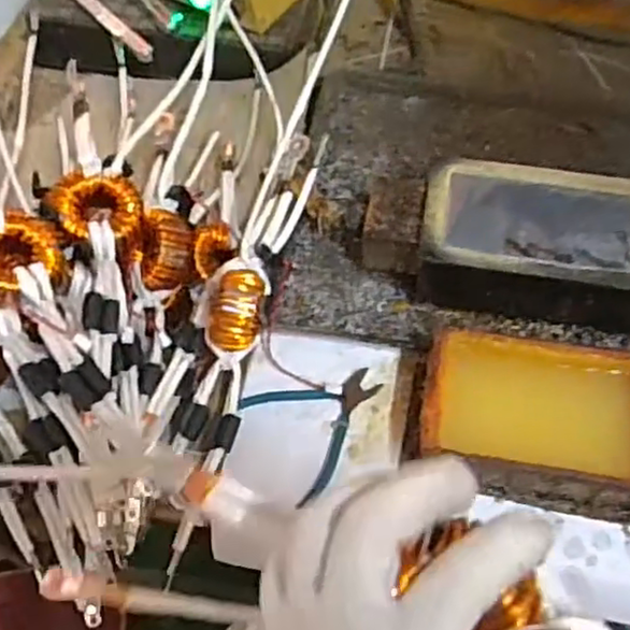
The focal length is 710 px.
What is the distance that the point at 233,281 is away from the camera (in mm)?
698

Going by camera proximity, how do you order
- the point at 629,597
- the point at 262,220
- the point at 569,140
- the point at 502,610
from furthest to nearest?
the point at 569,140 → the point at 262,220 → the point at 629,597 → the point at 502,610

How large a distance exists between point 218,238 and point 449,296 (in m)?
0.244

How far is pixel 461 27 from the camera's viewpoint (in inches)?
44.31

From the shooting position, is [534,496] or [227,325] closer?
[534,496]

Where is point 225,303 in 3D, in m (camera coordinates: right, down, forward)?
(-0.079, -0.008, 0.659)

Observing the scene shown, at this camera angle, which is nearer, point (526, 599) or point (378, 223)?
point (526, 599)

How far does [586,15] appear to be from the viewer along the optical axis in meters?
1.059

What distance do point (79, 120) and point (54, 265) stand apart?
0.568 feet

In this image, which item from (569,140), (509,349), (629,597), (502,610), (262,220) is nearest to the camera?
(502,610)

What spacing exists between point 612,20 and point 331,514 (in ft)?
3.401

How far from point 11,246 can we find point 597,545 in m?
0.551

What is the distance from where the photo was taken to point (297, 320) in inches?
29.00

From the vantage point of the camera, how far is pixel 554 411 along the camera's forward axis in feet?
2.181

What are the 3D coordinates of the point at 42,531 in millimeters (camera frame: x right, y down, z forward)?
(-242, 197, 650)

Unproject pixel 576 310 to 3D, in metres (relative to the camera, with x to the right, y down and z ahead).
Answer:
(0.263, -0.003, 0.692)

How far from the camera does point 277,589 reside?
258mm

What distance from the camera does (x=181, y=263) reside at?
0.707 m

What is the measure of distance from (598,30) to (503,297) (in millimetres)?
589

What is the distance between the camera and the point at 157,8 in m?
0.981

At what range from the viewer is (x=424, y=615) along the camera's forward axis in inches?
8.87

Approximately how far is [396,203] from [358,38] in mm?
401
